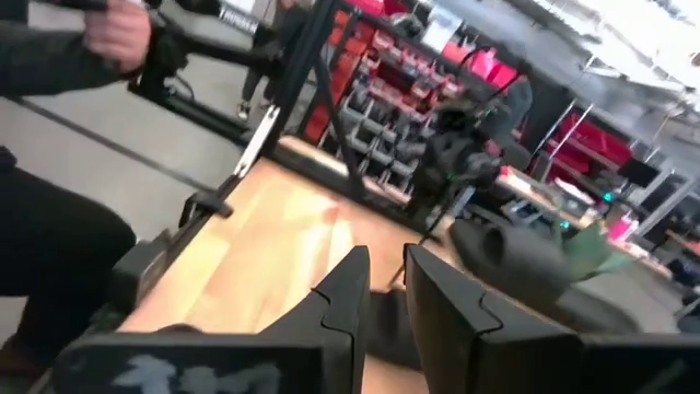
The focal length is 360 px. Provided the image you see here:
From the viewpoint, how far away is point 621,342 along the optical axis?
0.034 meters

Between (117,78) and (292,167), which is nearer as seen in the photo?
(117,78)

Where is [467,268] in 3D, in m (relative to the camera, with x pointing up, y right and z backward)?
(-0.078, 0.128, -0.394)

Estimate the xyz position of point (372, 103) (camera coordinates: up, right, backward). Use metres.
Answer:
(0.572, 0.119, -2.125)

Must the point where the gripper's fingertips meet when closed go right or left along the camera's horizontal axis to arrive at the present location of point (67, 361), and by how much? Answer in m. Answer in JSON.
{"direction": "left", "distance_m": 0.039}

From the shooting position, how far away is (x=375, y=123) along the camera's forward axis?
2159 millimetres

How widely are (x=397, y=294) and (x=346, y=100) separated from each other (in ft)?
6.026

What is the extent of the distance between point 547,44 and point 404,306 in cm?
421.6

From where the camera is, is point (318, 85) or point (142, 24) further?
point (318, 85)

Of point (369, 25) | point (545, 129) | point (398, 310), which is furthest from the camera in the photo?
point (545, 129)

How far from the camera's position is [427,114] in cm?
209.6

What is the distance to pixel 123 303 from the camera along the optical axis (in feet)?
1.040

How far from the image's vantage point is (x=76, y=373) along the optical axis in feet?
0.115

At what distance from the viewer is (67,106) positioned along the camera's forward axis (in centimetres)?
190.6

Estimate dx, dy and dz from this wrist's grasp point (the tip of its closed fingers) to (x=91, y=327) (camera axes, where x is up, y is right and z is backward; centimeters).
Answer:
(-9.4, -23.8, -19.6)

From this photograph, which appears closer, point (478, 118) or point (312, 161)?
point (478, 118)

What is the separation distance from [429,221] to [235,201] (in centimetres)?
41.7

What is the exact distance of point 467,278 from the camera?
0.260 ft

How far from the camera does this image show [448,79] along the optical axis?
6.581 feet

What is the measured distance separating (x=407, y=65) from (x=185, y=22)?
1.594 m

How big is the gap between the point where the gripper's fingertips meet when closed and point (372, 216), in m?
0.632

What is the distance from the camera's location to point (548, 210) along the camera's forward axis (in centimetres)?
219.6

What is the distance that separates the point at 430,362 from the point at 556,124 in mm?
4414

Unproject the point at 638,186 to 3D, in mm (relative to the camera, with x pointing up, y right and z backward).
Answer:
(123, 2856, -3507)

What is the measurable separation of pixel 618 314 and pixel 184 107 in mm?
776

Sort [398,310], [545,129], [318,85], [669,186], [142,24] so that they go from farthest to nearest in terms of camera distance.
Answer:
1. [545,129]
2. [669,186]
3. [318,85]
4. [142,24]
5. [398,310]

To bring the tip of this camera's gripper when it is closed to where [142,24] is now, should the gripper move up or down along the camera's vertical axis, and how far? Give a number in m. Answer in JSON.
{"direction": "up", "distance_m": 0.271}
